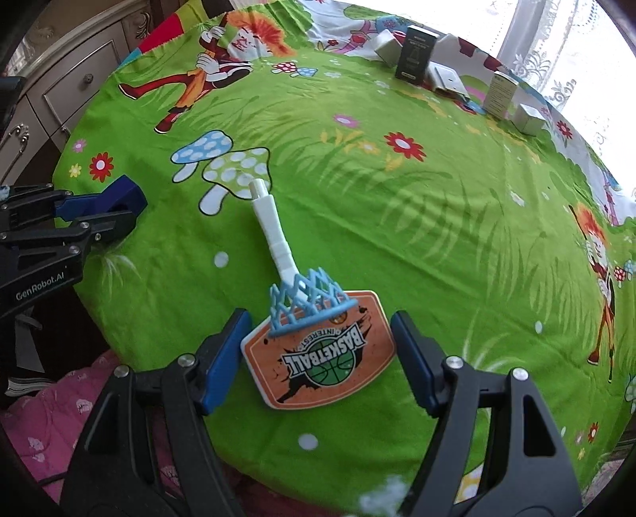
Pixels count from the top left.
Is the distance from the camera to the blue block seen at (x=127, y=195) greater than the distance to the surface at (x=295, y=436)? Yep
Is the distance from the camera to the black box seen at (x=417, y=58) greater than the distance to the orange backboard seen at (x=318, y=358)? Yep
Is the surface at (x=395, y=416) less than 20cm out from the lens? Yep
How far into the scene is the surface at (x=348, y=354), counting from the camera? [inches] 4.0in
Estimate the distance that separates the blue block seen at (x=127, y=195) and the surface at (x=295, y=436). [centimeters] 18.2cm
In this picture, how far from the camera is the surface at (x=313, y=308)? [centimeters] 10.0cm
